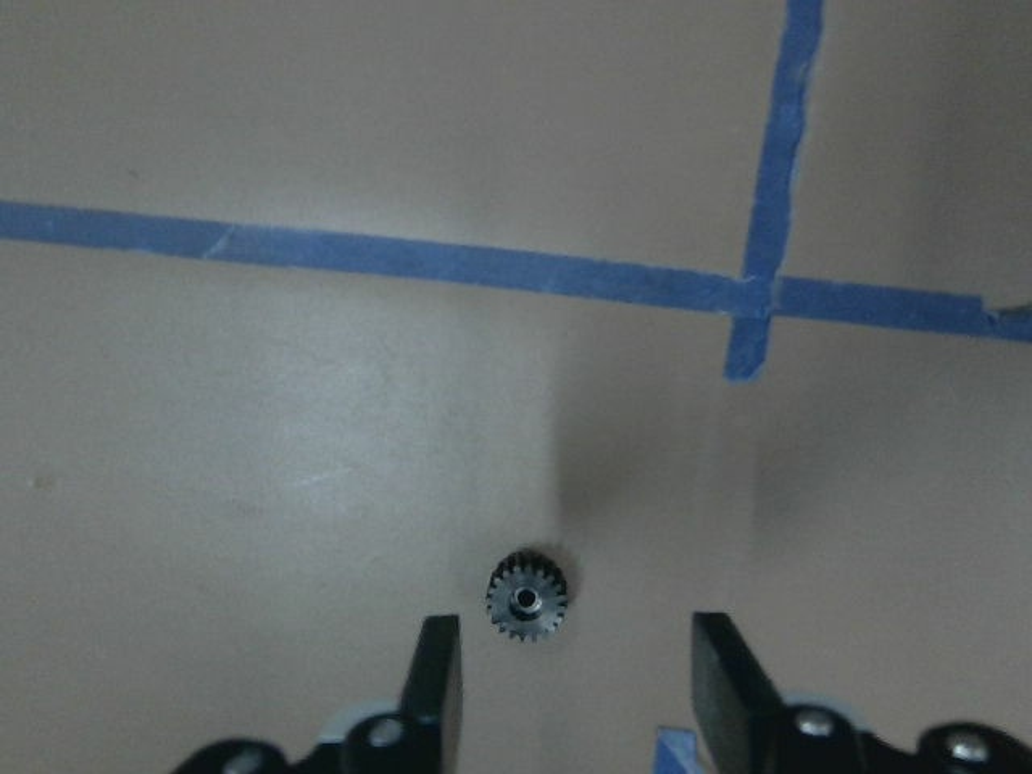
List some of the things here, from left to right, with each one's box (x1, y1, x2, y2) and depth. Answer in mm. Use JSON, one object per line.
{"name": "blue tape", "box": [0, 202, 1032, 363], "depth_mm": 190}
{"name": "metal gear", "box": [485, 550, 568, 642], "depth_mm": 203}
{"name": "blue tape", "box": [724, 0, 822, 381], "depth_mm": 185}

